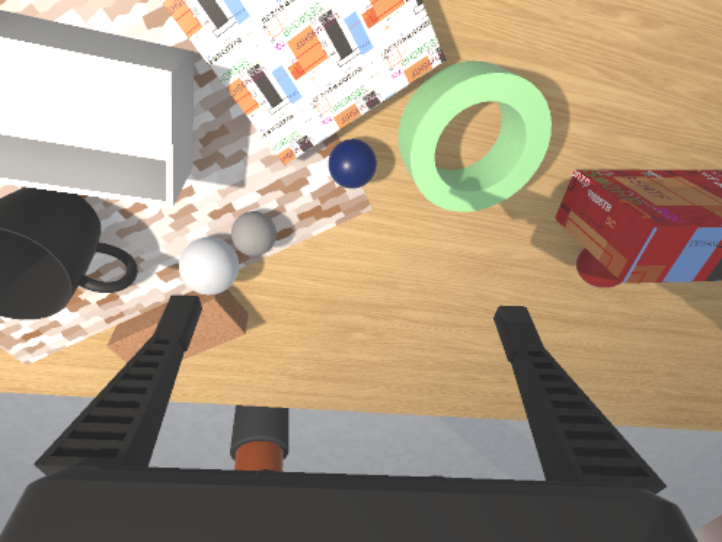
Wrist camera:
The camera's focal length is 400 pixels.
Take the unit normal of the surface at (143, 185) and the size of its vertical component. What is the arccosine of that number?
90 deg

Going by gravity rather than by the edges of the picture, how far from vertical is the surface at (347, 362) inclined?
90 deg

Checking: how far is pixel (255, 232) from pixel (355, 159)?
11.2 cm

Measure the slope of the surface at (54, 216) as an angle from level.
86 deg

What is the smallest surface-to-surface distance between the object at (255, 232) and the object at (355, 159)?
7.3 cm

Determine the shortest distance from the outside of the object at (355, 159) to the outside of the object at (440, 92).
2.4 cm

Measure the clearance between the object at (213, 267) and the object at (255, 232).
0.6 cm

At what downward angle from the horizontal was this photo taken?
52 deg

